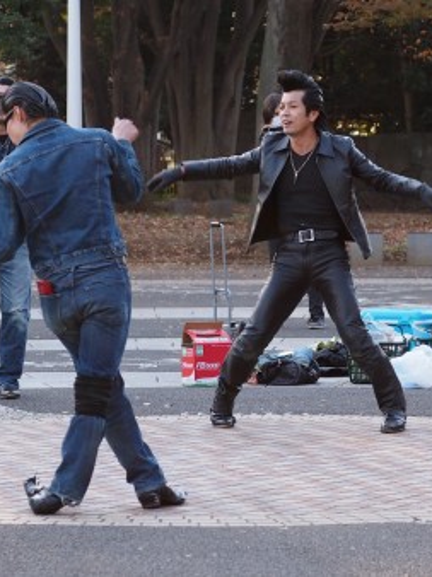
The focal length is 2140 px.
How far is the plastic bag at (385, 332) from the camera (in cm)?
1451.6
